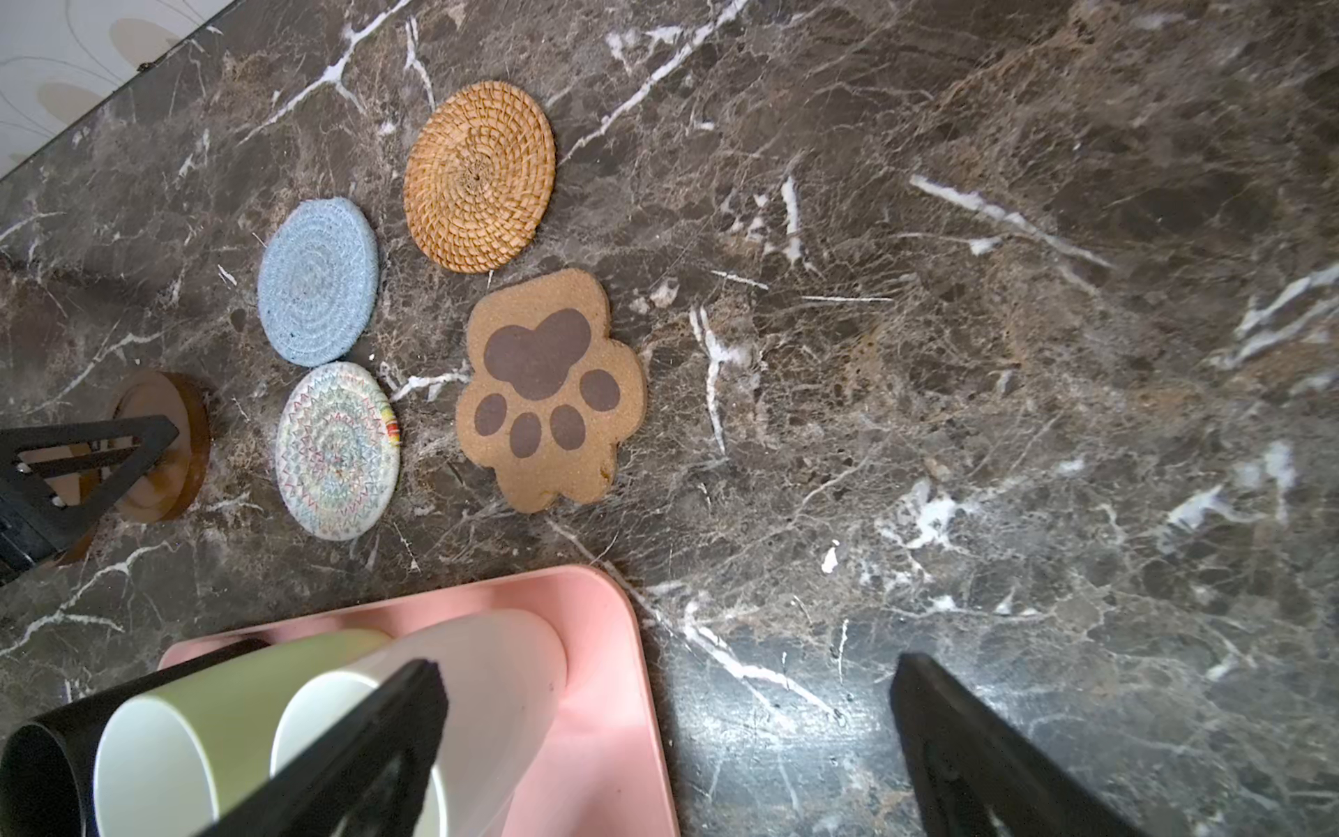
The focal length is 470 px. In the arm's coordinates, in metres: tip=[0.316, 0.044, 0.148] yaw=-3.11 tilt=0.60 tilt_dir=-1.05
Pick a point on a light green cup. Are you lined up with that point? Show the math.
Light green cup: at (216, 702)
Going straight down, the gripper lands at: (758, 547)
Error right in the image ≈ -0.219 m
Error up in the image ≈ -0.058 m
Image right, in the arm's axes = (cos(yaw), sin(yaw)) = (cos(-3.11), sin(-3.11)) = (-1.000, -0.032)
Image up, in the arm's axes = (-sin(yaw), cos(yaw)) = (0.032, -1.000)
Move = error right × image right + error up × image up = -0.219 × (-1.000, -0.032) + (-0.058) × (0.032, -1.000) = (0.217, 0.065) m
New position = tip + move = (0.316, 0.044) + (0.217, 0.065) = (0.533, 0.109) m
Length of the move = √(0.217² + 0.065²) = 0.227 m
Lined up (within 0.02 m)? 0.227 ≥ 0.02, so no
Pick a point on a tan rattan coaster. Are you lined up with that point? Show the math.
Tan rattan coaster: at (481, 158)
Going straight down, the gripper lands at: (758, 547)
Error right in the image ≈ -0.160 m
Error up in the image ≈ 0.204 m
Image right, in the arm's axes = (cos(yaw), sin(yaw)) = (cos(-3.11), sin(-3.11)) = (-1.000, -0.032)
Image up, in the arm's axes = (-sin(yaw), cos(yaw)) = (0.032, -1.000)
Move = error right × image right + error up × image up = -0.160 × (-1.000, -0.032) + 0.204 × (0.032, -1.000) = (0.167, -0.199) m
New position = tip + move = (0.316, 0.044) + (0.167, -0.199) = (0.483, -0.155) m
Length of the move = √(0.167² + (-0.199)²) = 0.260 m
Lined up (within 0.02 m)? 0.260 ≥ 0.02, so no
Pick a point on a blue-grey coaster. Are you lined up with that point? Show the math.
Blue-grey coaster: at (318, 266)
Going straight down, the gripper lands at: (758, 547)
Error right in the image ≈ -0.289 m
Error up in the image ≈ 0.156 m
Image right, in the arm's axes = (cos(yaw), sin(yaw)) = (cos(-3.11), sin(-3.11)) = (-1.000, -0.032)
Image up, in the arm's axes = (-sin(yaw), cos(yaw)) = (0.032, -1.000)
Move = error right × image right + error up × image up = -0.289 × (-1.000, -0.032) + 0.156 × (0.032, -1.000) = (0.294, -0.147) m
New position = tip + move = (0.316, 0.044) + (0.294, -0.147) = (0.610, -0.103) m
Length of the move = √(0.294² + (-0.147)²) = 0.329 m
Lined up (within 0.02 m)? 0.329 ≥ 0.02, so no
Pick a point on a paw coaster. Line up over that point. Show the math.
Paw coaster: at (551, 405)
Going straight down, the gripper lands at: (758, 547)
Error right in the image ≈ -0.111 m
Error up in the image ≈ 0.067 m
Image right, in the arm's axes = (cos(yaw), sin(yaw)) = (cos(-3.11), sin(-3.11)) = (-1.000, -0.032)
Image up, in the arm's axes = (-sin(yaw), cos(yaw)) = (0.032, -1.000)
Move = error right × image right + error up × image up = -0.111 × (-1.000, -0.032) + 0.067 × (0.032, -1.000) = (0.113, -0.063) m
New position = tip + move = (0.316, 0.044) + (0.113, -0.063) = (0.429, -0.019) m
Length of the move = √(0.113² + (-0.063)²) = 0.129 m
Lined up before moving (within 0.02 m)? 0.129 ≥ 0.02, so no
